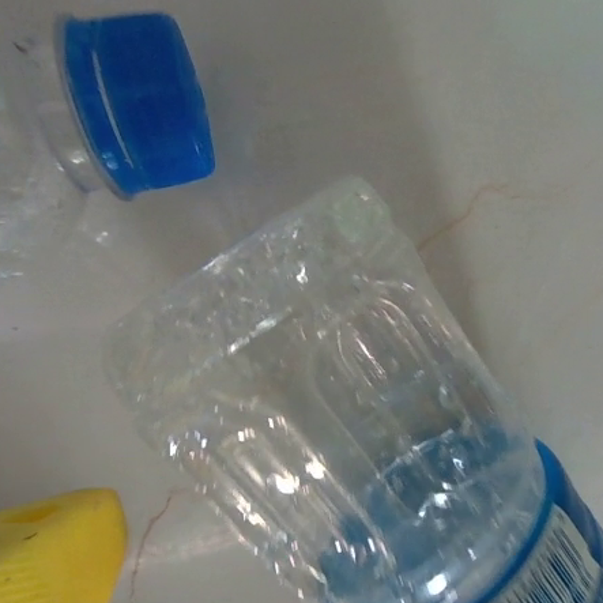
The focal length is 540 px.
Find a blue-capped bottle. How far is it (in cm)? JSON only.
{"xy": [308, 377], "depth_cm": 13.9}
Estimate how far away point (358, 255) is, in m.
0.137
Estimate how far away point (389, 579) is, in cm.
9.6
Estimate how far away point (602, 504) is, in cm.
16.5
